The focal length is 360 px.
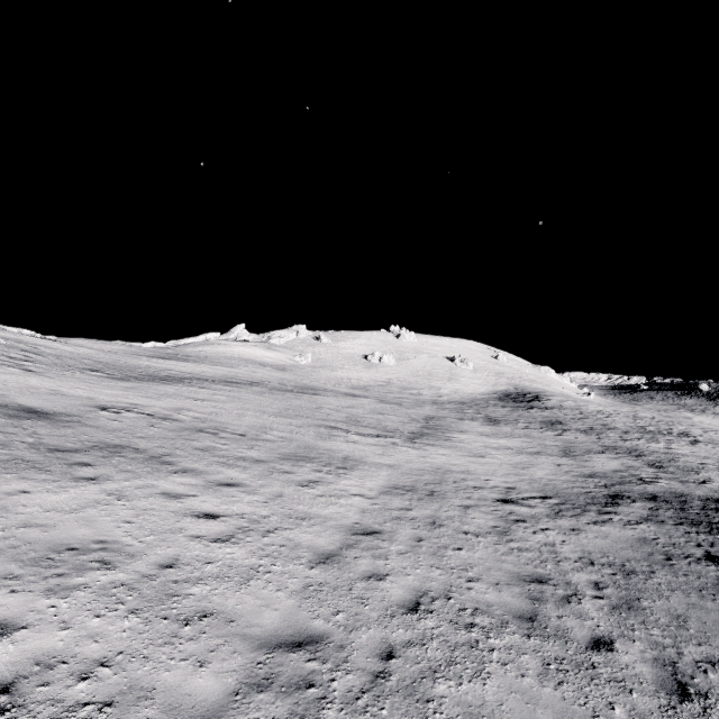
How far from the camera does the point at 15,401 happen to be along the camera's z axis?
44.6 feet

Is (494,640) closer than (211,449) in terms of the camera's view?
Yes

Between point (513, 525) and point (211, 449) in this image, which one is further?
point (211, 449)

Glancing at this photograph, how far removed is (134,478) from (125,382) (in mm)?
14861

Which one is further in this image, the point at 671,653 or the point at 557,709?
the point at 671,653

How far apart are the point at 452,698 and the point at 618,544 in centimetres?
885

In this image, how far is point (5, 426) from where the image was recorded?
36.4ft

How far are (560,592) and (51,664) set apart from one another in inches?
352

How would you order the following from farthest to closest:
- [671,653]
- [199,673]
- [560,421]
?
[560,421], [671,653], [199,673]

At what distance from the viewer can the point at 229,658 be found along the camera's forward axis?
496cm

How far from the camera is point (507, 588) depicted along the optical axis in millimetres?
7738

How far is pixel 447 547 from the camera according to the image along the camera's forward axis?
30.2 feet

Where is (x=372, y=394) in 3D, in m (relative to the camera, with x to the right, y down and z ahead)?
(1.94, 5.30, 53.84)

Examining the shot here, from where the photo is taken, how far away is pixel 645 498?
1578cm

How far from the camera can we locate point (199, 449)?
12.8 meters

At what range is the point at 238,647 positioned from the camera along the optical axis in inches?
203

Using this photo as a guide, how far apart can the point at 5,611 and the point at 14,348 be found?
1089 inches

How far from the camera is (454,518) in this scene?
11211mm

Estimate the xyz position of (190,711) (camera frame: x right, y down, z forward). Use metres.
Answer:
(-1.95, 4.07, 4.16)

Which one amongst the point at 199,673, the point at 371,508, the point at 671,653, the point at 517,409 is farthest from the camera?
the point at 517,409

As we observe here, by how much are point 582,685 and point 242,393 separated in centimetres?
2446

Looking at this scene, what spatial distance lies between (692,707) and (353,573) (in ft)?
18.0

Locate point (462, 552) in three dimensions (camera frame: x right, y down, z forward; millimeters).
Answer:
(2596, 4865, 9078)
